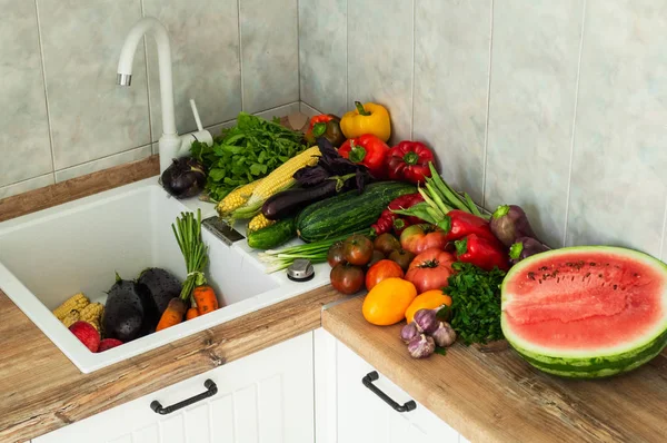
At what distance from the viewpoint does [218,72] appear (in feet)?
8.77

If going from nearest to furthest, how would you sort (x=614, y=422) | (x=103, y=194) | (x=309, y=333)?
(x=614, y=422) < (x=309, y=333) < (x=103, y=194)

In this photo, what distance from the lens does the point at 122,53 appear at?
87.8 inches

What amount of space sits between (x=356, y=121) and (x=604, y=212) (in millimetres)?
714

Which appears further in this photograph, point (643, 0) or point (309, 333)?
point (309, 333)

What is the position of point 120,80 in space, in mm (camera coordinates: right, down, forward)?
(-465, -307, 2217)

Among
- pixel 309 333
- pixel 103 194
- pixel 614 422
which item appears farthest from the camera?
pixel 103 194

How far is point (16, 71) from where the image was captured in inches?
92.4

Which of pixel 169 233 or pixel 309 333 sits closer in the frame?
pixel 309 333

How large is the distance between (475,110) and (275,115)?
0.74m

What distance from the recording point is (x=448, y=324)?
1939 mm

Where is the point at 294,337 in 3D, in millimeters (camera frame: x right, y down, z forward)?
(-81, 240, 2096)

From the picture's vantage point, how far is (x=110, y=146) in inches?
101

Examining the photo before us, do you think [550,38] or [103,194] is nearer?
[550,38]

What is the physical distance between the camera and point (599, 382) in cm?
183

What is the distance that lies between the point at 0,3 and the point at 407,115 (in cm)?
97

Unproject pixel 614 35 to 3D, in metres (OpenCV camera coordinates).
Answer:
(0.52, -0.34, 1.87)

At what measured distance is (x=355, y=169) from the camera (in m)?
2.34

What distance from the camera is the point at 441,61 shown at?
2301mm

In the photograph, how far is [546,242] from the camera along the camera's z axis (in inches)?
85.9

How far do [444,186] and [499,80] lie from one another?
0.26 meters

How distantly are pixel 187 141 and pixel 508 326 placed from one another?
1.08 meters

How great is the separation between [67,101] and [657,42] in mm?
1384
